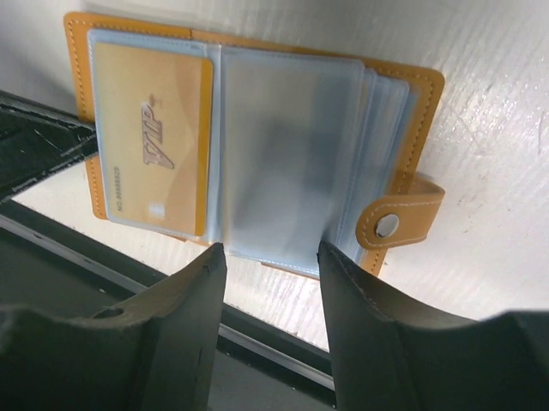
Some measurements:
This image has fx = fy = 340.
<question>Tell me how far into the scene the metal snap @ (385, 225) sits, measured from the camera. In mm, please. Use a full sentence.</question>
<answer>The camera is separated from the metal snap @ (385, 225) by 121 mm.</answer>
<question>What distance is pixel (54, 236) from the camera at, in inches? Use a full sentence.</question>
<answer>In camera coordinates, pixel (54, 236) has a depth of 8.6 in.</answer>
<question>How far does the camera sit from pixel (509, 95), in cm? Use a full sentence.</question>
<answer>Pixel (509, 95) has a depth from the camera of 11.9 cm.</answer>
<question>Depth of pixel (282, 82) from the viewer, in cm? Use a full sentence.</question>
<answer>Pixel (282, 82) has a depth from the camera of 12.9 cm.</answer>
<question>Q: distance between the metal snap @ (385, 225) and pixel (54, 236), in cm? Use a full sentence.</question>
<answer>As the crow flies, the metal snap @ (385, 225) to pixel (54, 236) is 20.7 cm.</answer>
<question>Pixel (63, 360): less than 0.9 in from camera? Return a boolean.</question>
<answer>false</answer>
